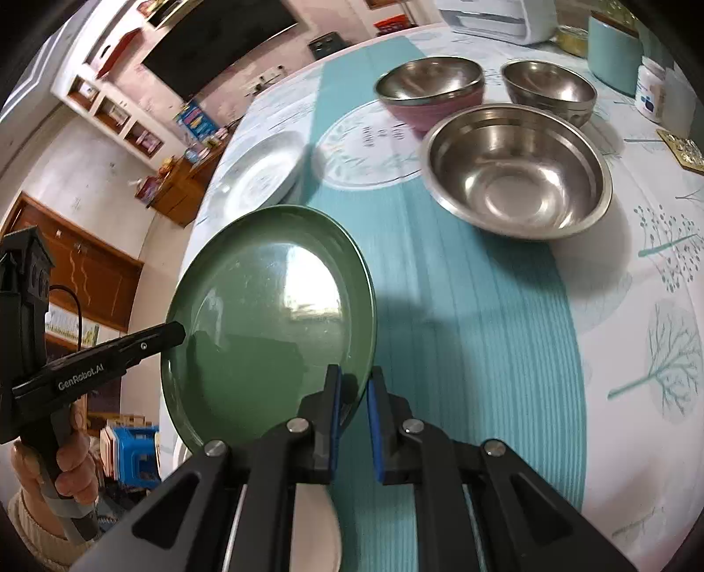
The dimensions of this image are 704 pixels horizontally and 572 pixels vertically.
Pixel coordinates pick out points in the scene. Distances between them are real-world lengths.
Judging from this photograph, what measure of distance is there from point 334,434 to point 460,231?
18.0cm

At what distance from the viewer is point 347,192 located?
26.7 centimetres

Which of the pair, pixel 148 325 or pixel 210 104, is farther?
pixel 148 325

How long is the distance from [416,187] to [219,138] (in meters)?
2.186

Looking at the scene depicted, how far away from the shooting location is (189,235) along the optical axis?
2.073 m

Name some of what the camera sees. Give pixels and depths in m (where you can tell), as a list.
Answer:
- widest bowl [519, 172]: 0.184 m
- pink-sided bowl [431, 95]
- small steel bowl [550, 90]

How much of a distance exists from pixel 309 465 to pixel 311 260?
113mm

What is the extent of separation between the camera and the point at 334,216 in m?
0.262

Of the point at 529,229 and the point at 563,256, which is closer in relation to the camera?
the point at 529,229

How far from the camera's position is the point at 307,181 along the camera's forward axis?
1.000ft

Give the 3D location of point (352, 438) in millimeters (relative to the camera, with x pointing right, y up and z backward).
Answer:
(-1, -99, -179)

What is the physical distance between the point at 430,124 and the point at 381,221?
0.379ft

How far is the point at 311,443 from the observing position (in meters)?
0.075

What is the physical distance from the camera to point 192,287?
0.189 metres

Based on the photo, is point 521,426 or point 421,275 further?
point 421,275

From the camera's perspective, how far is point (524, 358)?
0.148 meters

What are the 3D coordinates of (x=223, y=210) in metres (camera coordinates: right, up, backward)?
(-0.200, 0.142, -0.362)

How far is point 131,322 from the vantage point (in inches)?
88.20
